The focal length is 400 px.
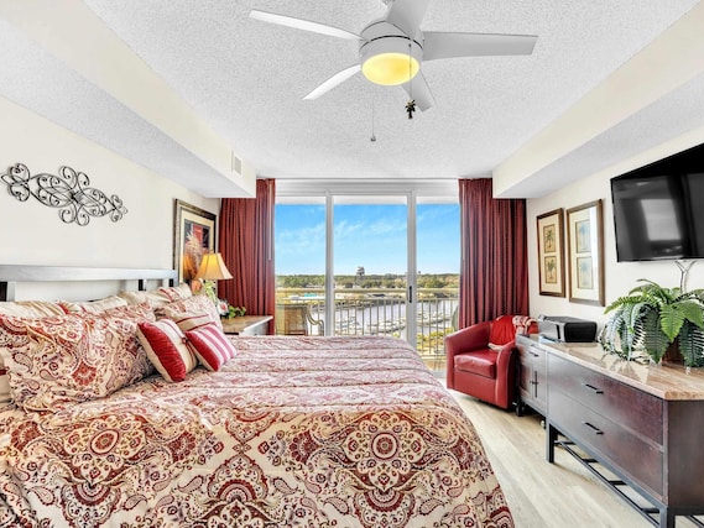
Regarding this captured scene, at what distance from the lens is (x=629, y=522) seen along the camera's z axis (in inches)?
81.2

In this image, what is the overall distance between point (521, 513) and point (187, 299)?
2.55 meters

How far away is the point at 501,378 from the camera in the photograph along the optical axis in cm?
374

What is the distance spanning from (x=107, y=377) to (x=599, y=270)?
3.66m

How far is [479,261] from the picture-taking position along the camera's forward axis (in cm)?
480

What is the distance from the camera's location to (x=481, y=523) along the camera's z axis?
1453 millimetres

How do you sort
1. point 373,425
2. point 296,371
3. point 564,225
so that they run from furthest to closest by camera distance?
point 564,225 → point 296,371 → point 373,425

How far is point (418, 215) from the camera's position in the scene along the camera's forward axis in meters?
5.10

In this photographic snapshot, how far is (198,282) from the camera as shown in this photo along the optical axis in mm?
4117

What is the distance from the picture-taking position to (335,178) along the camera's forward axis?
490cm

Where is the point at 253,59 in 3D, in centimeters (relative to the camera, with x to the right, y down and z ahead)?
(-57, -117, 229)

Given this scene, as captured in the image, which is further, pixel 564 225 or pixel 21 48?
pixel 564 225

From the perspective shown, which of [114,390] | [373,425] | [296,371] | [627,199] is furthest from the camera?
[627,199]

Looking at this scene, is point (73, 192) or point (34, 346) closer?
point (34, 346)

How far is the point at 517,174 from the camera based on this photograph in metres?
3.84

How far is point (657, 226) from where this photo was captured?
8.40 ft

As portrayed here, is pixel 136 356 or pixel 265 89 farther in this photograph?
pixel 265 89

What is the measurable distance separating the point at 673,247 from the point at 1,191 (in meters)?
3.86

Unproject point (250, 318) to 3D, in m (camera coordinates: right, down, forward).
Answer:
(-1.15, 0.62, 4.53)

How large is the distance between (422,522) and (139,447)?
3.61ft

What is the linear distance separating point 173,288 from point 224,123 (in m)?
1.40

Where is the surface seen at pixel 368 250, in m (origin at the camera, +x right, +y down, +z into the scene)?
(0.22, -0.18, 5.16)

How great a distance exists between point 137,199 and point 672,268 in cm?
401
